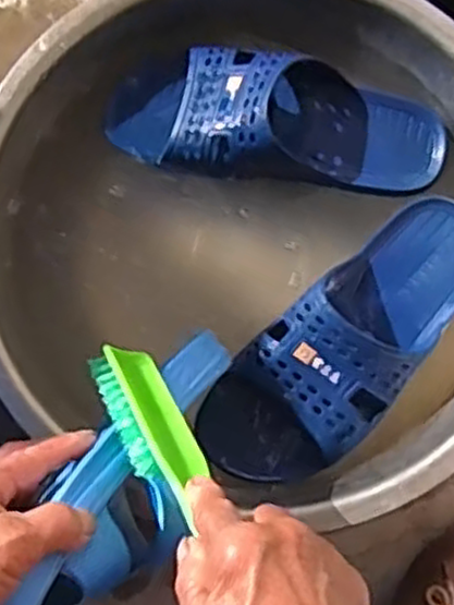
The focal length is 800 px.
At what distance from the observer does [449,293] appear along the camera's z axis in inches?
23.34

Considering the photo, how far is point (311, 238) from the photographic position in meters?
0.631

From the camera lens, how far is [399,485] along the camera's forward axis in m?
0.518

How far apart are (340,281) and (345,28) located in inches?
7.97

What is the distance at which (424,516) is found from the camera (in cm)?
63.8

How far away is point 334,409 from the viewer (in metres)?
0.548

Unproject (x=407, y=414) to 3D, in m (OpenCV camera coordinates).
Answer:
(0.130, 0.081, 0.573)

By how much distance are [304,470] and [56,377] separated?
0.184 metres

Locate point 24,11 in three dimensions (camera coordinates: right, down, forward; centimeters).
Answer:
(-18.6, -26.7, 73.3)

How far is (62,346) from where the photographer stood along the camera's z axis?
56.9 centimetres

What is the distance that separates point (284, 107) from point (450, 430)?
273 mm

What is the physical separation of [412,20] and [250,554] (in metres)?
0.432

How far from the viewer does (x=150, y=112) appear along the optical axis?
24.18 inches

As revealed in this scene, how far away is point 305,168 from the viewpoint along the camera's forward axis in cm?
61.2

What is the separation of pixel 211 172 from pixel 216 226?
4.1 centimetres

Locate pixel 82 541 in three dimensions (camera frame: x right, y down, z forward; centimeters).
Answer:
(-6.7, 11.0, 36.6)

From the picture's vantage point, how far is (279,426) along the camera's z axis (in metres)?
0.556
